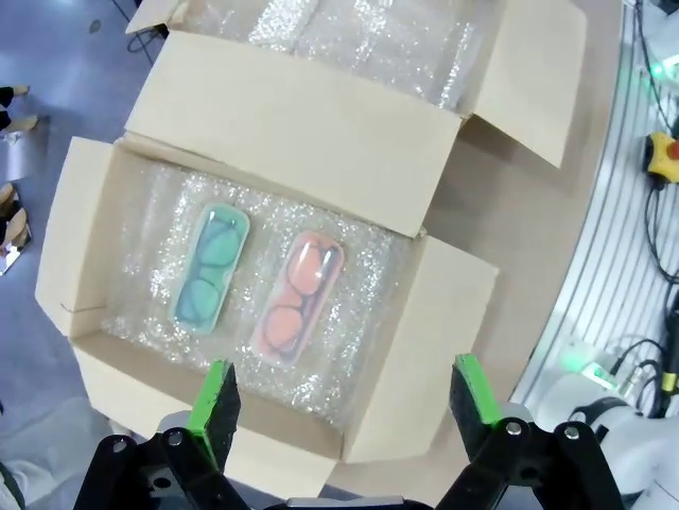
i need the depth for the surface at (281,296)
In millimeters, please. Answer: 459 mm
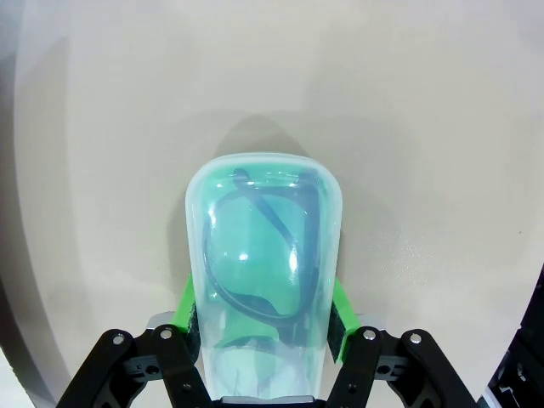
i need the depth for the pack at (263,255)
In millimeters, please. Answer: 113 mm
